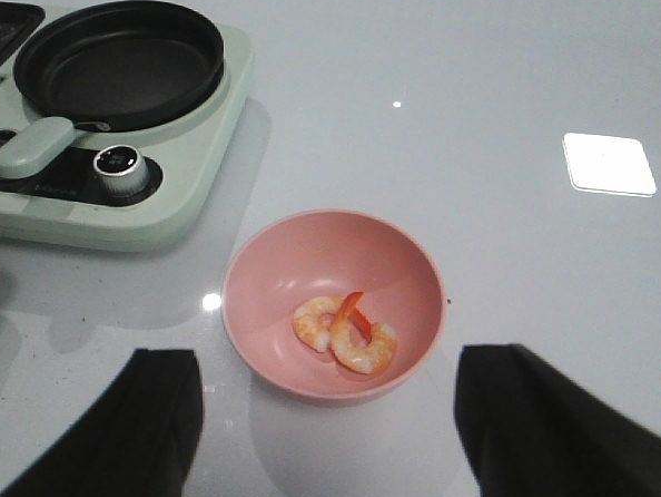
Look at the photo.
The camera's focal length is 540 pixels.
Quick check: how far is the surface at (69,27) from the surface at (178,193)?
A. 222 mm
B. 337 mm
A
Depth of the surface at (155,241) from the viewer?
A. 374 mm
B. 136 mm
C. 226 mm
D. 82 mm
A
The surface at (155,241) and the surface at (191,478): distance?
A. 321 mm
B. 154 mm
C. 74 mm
B
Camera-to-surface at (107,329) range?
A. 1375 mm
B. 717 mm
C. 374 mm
C
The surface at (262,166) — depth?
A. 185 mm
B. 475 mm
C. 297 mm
B
